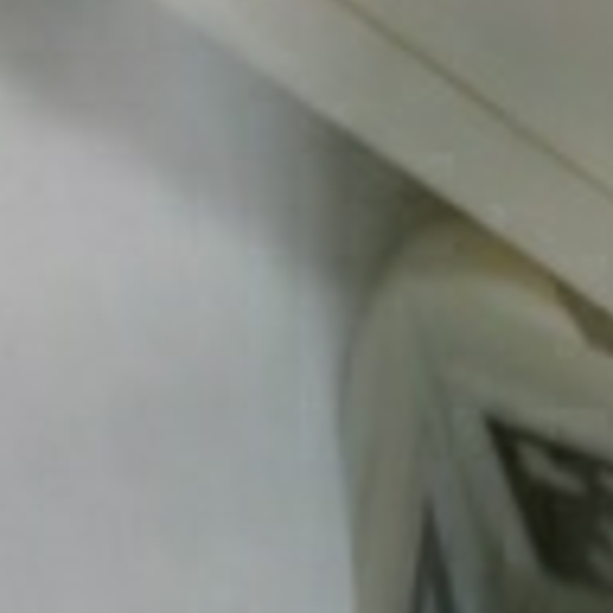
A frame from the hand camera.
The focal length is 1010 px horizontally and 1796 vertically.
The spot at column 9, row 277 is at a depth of 133 mm.
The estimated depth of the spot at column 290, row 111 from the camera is 131 mm.
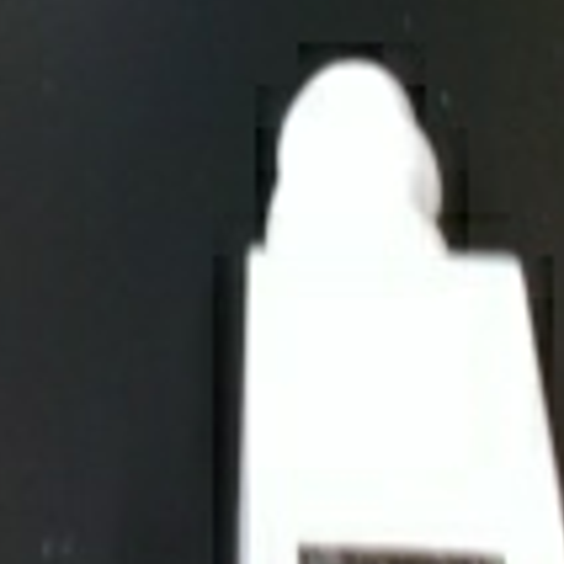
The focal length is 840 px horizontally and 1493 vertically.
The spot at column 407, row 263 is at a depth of 93 mm.
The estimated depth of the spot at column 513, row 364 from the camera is 88 mm.
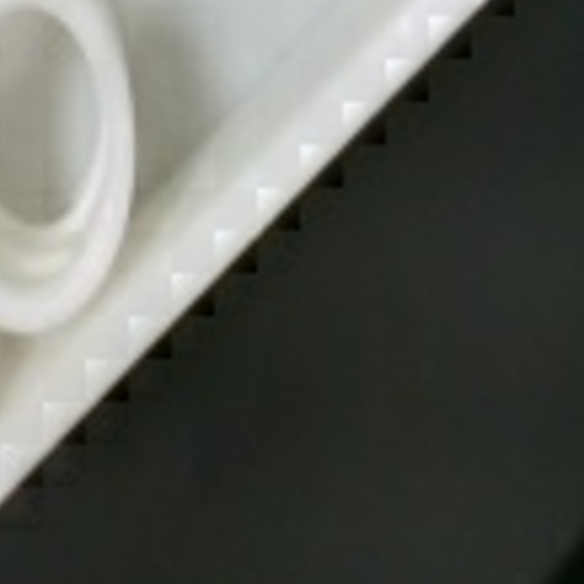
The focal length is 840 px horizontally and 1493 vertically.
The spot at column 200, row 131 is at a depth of 157 mm.
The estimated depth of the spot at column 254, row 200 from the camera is 134 mm.
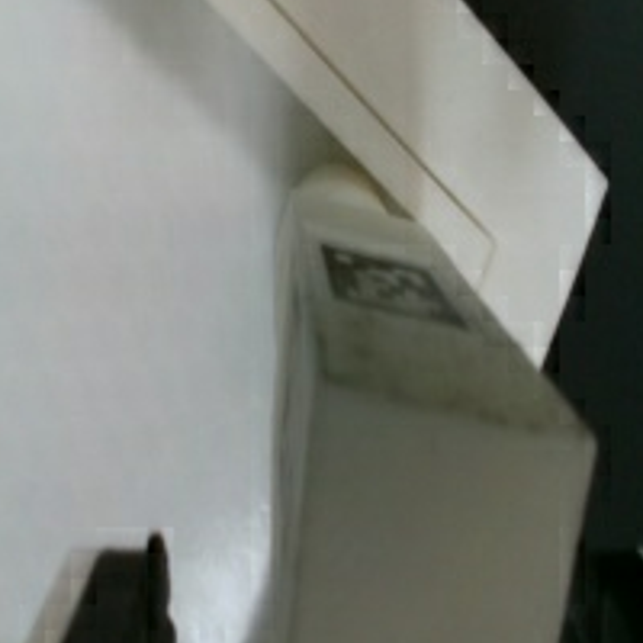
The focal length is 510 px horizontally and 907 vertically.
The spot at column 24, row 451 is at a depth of 145 mm.
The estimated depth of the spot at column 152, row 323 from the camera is 142 mm.
